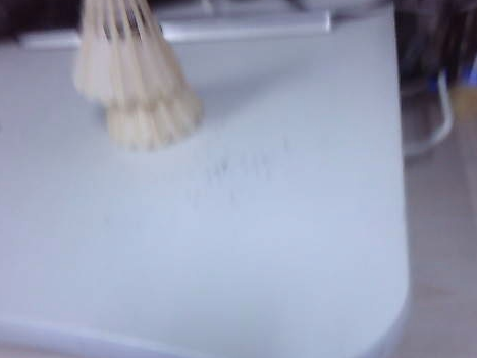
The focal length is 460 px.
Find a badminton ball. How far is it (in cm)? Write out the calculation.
Location: (127, 69)
Endpoints: (81, 92), (169, 45)
Size in pixels = sqrt((169 - 81)**2 + (92 - 45)**2) = 100 px
Real size ~ 5.9 cm
Distance = focal length * real size / size in pixels = 460 * 5.9 / 100 = 27.1 cm
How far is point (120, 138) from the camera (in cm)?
28.5
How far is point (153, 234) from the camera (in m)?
0.23
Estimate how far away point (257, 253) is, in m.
0.21
